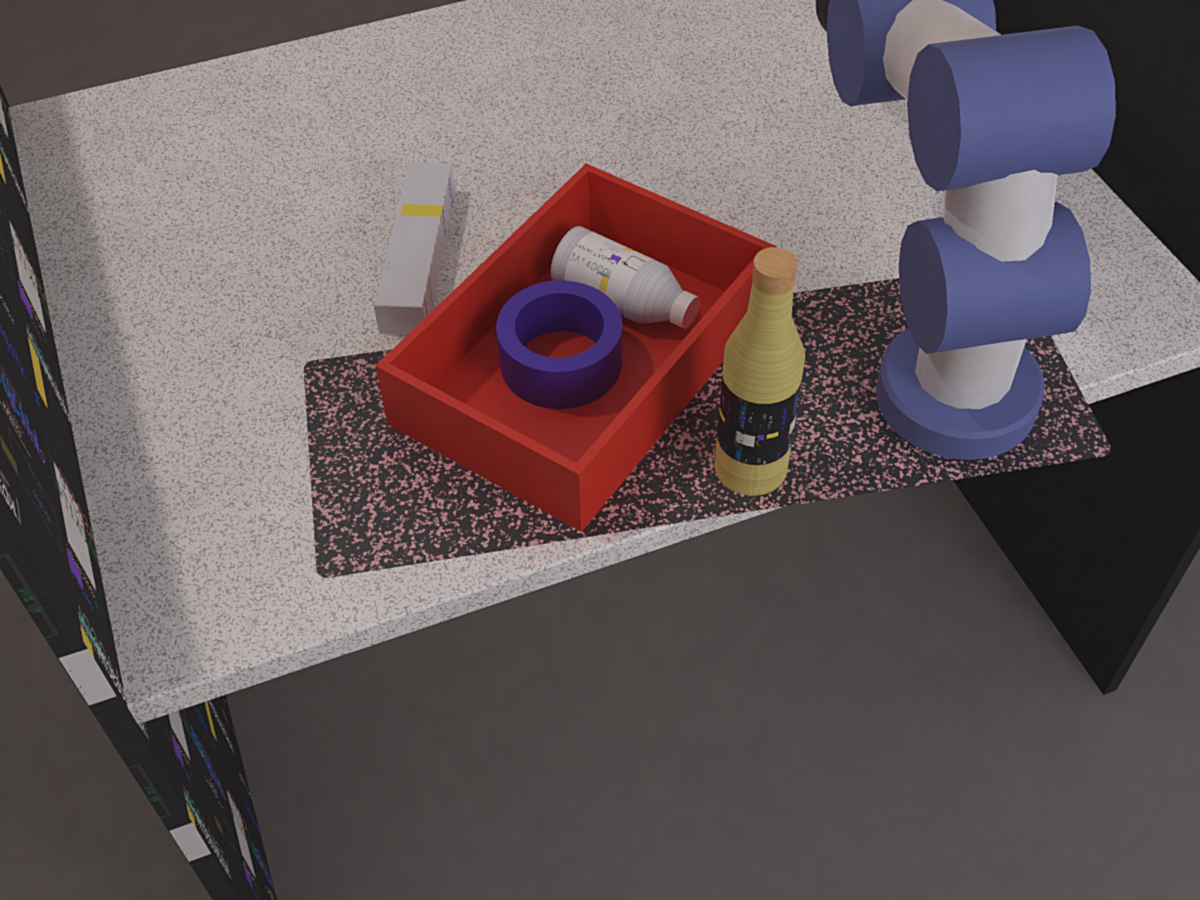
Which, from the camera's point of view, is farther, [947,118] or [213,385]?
[213,385]

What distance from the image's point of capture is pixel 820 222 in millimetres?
1313

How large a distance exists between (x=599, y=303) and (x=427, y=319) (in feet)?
0.49

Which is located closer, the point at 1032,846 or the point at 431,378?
the point at 431,378

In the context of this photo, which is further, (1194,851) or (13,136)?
(1194,851)

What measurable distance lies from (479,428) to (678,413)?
0.607ft

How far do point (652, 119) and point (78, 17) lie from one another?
1805mm

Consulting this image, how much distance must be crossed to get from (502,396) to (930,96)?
0.43m

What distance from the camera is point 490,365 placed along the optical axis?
119.8cm

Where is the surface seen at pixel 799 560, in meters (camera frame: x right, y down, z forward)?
(0.279, 0.154, 1.910)

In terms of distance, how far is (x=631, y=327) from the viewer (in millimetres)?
1224

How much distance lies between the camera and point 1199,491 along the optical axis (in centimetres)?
146.1

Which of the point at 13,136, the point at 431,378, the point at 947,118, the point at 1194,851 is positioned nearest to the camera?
the point at 947,118

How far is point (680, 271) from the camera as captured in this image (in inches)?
49.91

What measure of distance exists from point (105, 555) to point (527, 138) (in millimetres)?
601

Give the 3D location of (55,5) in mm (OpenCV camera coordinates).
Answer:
(-1104, -901, 2769)

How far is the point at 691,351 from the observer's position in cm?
112.0

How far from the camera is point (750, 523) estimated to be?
195.0 cm

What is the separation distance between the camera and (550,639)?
72.27 inches

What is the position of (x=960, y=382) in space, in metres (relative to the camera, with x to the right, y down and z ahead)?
(0.289, -0.054, 1.097)

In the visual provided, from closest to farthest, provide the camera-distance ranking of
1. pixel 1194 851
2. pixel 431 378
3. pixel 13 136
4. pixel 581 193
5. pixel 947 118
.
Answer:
pixel 947 118
pixel 431 378
pixel 581 193
pixel 13 136
pixel 1194 851

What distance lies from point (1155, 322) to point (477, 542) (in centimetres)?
64.0

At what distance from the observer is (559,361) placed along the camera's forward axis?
1135 mm
